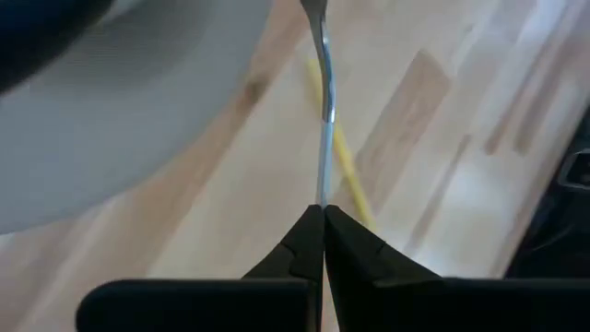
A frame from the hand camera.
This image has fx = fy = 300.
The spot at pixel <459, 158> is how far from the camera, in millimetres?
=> Looks like 308 mm.
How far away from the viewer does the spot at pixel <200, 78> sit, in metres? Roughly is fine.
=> Depth: 0.21 m.
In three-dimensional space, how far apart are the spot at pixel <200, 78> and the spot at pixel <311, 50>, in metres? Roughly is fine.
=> I'd say 0.09 m.
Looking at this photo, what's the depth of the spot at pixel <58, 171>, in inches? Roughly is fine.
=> It's about 7 in away.
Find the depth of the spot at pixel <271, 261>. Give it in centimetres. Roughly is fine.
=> That's 7 cm.
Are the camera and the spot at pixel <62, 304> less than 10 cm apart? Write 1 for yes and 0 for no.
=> 0
